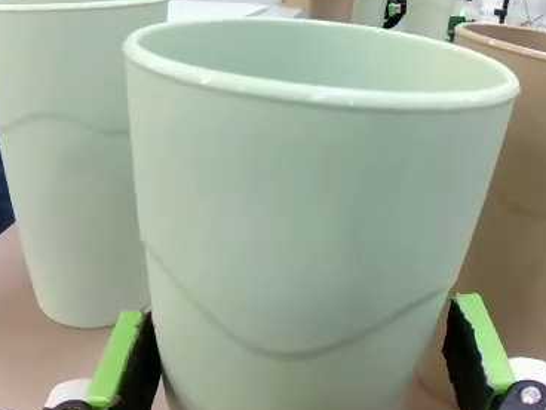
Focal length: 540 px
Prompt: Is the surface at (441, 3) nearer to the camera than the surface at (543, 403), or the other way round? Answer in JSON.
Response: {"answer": "surface at (543, 403)"}

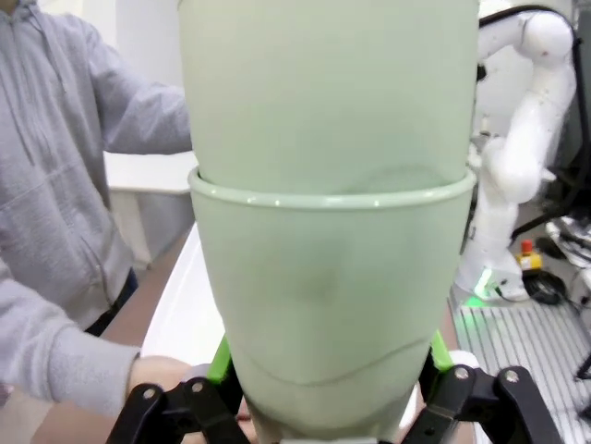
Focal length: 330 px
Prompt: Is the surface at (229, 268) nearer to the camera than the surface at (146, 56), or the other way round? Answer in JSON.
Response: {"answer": "surface at (229, 268)"}

